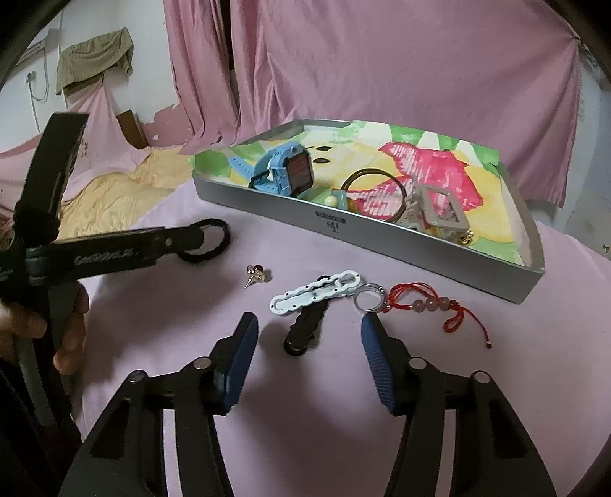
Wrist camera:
white clip pixel = <316, 296>
